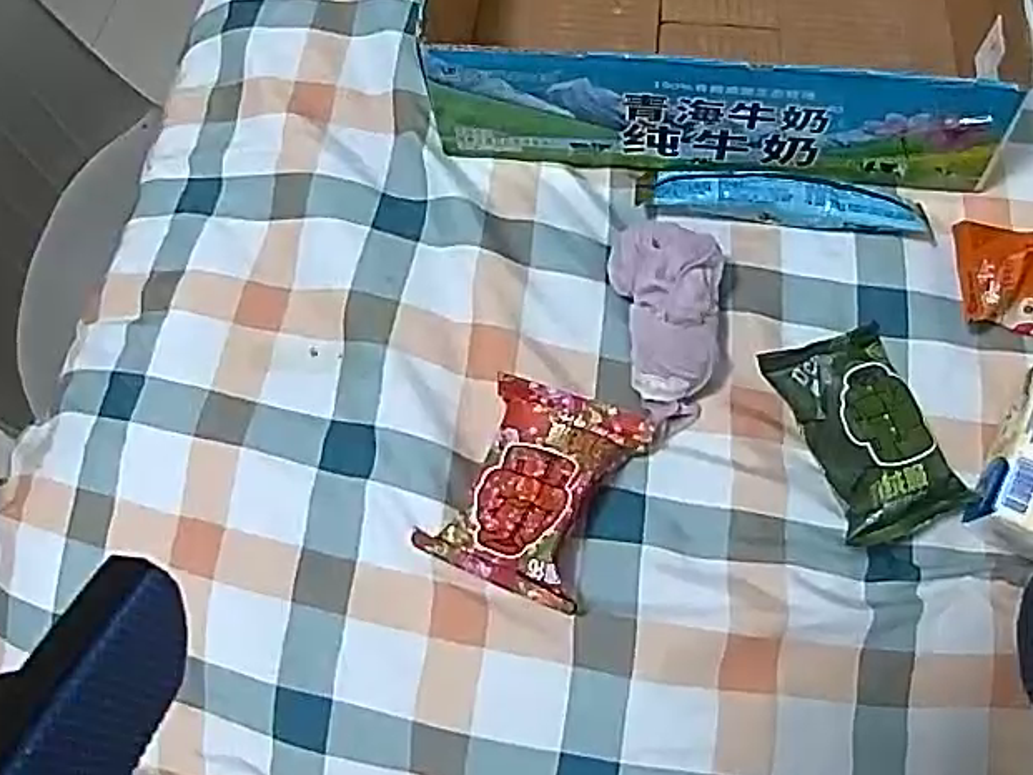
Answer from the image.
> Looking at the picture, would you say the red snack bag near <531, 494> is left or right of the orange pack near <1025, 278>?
left
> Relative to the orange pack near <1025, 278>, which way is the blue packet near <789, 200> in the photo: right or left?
left
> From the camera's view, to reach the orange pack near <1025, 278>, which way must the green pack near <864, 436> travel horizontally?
right
